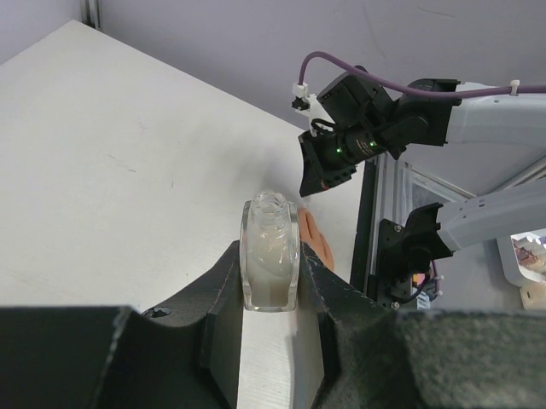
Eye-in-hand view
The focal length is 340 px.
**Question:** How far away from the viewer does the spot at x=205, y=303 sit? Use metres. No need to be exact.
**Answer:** Approximately 0.08m.

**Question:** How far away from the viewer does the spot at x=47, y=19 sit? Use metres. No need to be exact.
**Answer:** Approximately 0.63m.

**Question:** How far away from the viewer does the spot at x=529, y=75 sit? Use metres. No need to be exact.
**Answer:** Approximately 0.60m.

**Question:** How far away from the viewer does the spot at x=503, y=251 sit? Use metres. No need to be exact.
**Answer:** Approximately 0.75m.

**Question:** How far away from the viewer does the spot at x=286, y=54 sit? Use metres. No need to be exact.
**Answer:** Approximately 0.69m.

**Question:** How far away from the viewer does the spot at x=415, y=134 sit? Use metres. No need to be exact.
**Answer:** Approximately 0.41m.

